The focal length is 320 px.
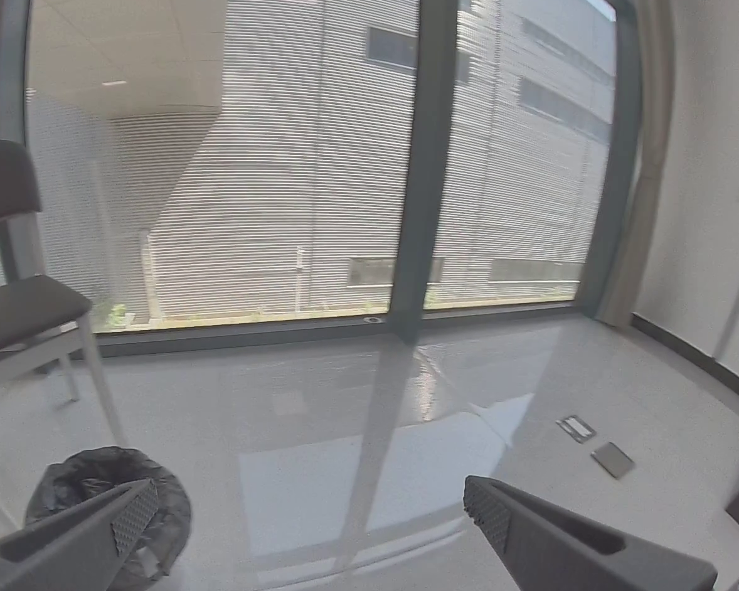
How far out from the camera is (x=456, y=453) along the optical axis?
2.737 feet

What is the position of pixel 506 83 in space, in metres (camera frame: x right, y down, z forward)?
(0.668, -0.980, 1.358)

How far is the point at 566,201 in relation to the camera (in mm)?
1766

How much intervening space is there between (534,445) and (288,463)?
0.725 m

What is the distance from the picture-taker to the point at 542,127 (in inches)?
60.07

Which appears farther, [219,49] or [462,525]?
[219,49]

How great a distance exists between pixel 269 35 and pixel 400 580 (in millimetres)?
1532

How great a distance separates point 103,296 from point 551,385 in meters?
1.759

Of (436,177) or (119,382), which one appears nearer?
(119,382)

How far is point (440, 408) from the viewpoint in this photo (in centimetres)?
101.6

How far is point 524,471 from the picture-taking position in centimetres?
79.6

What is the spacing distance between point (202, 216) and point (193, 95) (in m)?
0.411

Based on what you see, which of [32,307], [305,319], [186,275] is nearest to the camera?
[32,307]

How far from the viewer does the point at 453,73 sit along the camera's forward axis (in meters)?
1.063

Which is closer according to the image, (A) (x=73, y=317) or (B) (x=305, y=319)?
(A) (x=73, y=317)

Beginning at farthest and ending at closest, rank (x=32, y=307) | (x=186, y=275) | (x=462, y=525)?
(x=186, y=275) > (x=462, y=525) > (x=32, y=307)

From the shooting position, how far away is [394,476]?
2.422 ft

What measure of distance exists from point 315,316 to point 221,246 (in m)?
0.480

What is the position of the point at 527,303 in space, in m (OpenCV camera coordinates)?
(0.943, 0.035, 1.886)

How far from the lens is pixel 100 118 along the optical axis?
766 mm

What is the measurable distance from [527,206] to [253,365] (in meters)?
1.532

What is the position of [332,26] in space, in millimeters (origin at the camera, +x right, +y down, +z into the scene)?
(-89, -964, 981)

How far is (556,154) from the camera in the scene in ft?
5.318
